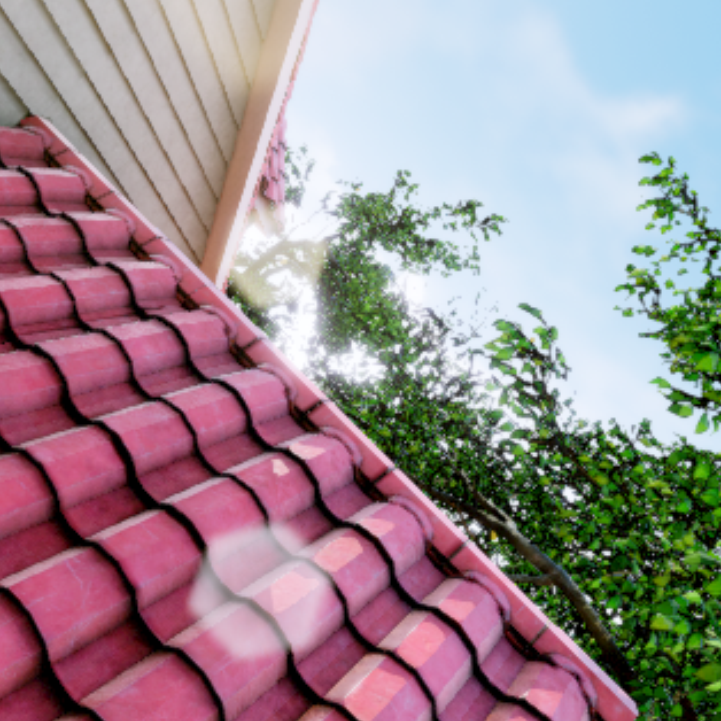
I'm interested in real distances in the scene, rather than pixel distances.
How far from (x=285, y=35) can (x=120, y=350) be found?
3.78 meters

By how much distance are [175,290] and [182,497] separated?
1719 mm

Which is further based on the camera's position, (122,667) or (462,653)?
(462,653)

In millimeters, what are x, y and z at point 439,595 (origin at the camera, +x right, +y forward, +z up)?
(377, 3707, -1192)

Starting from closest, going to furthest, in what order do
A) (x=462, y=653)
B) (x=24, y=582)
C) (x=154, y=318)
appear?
(x=24, y=582)
(x=462, y=653)
(x=154, y=318)

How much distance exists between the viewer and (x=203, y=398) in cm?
384

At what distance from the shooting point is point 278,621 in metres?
3.01

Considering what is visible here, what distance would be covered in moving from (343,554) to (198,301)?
6.27 ft

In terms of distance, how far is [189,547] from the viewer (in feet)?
10.2

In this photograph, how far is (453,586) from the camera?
3.81 metres

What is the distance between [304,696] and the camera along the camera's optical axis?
2946mm

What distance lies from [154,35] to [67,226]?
2017mm

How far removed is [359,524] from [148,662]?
1368 mm

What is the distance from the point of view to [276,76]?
660cm

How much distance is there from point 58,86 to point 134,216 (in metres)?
1.25

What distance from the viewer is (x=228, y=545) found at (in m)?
3.24

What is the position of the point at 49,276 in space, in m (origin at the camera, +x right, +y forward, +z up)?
(-1.76, 3.97, 0.47)

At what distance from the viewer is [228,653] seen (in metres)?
2.78

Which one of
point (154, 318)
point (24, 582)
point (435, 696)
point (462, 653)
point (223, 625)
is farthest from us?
point (154, 318)

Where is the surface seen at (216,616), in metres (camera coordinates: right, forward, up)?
(-0.61, 2.95, -1.07)

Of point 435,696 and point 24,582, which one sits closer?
point 24,582

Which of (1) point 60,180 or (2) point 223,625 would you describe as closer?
(2) point 223,625

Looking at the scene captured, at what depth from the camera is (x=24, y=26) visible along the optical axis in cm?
466
